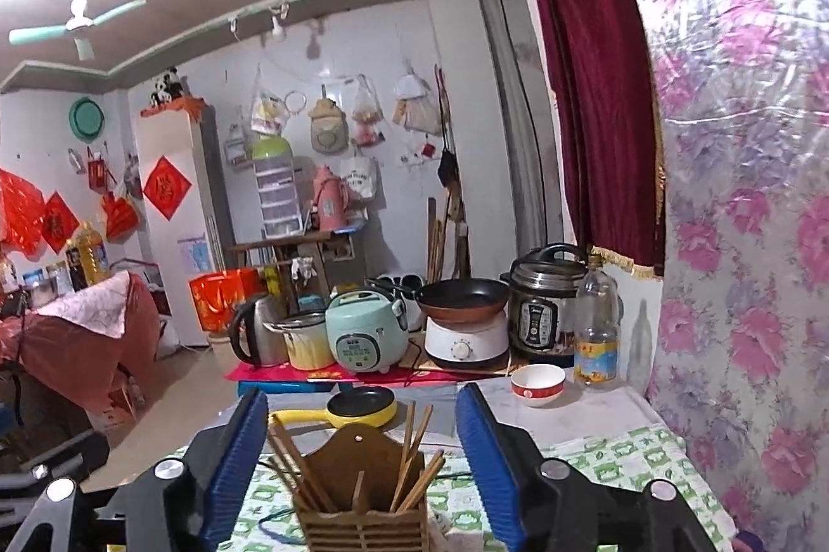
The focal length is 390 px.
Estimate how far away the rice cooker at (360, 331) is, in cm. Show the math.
Real span ≈ 21.0 cm
Edges: (327, 334), (406, 327)
Span in pixels = √((406 - 327)² + (334 - 327)²) = 79 px
Depth = focal length × real span / span in pixels = 390 × 21.0 / 79 = 103.7 cm
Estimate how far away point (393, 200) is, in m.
2.473
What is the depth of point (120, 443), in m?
1.581
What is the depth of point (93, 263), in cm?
161.6
